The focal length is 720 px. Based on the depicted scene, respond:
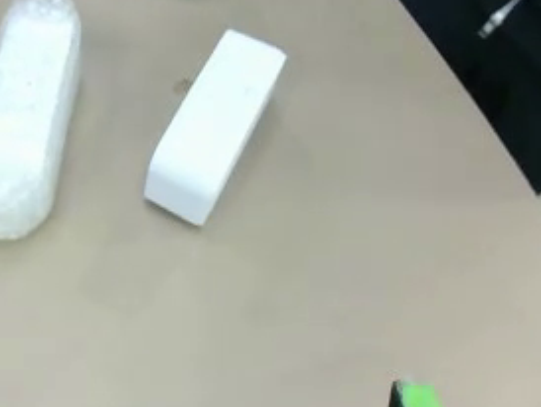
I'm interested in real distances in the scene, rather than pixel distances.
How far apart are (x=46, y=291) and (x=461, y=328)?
1.002 ft

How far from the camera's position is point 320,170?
558 mm

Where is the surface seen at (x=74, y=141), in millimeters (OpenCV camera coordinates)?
(-146, -47, 520)

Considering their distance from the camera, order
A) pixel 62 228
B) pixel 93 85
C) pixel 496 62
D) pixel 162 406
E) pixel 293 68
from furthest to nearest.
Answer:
pixel 496 62 > pixel 293 68 > pixel 93 85 > pixel 62 228 > pixel 162 406

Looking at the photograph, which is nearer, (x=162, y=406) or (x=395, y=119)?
(x=162, y=406)

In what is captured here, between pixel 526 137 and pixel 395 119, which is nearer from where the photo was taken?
pixel 395 119

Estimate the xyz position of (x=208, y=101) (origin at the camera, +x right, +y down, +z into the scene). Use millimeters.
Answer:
(-41, -68, 477)

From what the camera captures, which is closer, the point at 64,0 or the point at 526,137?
the point at 64,0

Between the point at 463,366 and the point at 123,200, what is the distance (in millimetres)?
279

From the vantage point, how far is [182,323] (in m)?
0.480

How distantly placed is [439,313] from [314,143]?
16.3 centimetres

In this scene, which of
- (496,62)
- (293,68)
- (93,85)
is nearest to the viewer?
(93,85)

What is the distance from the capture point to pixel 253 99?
48.6cm

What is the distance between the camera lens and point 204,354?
18.67 inches

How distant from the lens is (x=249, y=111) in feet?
1.579

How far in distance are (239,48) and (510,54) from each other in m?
0.345

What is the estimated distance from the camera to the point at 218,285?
49.7 cm

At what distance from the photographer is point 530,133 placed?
76.9cm

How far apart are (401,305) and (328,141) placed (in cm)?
14.2

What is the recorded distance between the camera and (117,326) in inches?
18.39

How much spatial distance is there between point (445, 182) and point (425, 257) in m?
0.072

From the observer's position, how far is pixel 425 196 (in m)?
0.573

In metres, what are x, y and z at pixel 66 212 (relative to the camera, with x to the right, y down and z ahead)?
(-0.144, 0.006, 0.493)
